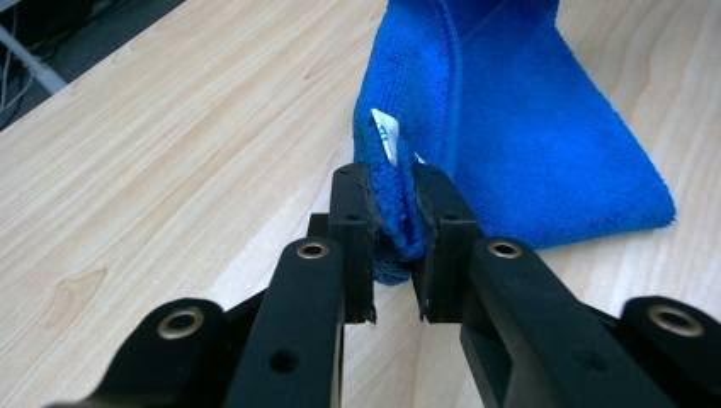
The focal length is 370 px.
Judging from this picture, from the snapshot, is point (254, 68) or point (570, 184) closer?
point (570, 184)

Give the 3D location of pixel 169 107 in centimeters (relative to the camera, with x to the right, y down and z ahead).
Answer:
(-14.0, -7.1, 26.9)

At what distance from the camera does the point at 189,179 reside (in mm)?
230

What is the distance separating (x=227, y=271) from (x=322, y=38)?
0.191 metres

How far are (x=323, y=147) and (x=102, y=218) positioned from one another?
0.467 ft

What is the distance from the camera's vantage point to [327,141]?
228 mm

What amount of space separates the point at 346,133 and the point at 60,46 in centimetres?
202.6

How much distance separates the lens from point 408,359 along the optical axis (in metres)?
0.158

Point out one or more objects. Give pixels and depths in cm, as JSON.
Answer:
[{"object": "small white tag", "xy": [386, 138], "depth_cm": 11.0}]

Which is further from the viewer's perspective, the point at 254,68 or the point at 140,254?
the point at 254,68

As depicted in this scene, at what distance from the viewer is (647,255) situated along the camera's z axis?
0.165 meters

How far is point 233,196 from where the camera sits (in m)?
0.218

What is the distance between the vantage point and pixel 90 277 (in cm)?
20.3

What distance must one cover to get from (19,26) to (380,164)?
211.7cm

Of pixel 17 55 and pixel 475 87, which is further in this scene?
pixel 17 55

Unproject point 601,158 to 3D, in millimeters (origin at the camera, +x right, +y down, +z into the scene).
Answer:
(119, -23, 181)

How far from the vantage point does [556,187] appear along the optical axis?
178 mm

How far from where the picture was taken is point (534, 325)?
2.21 inches
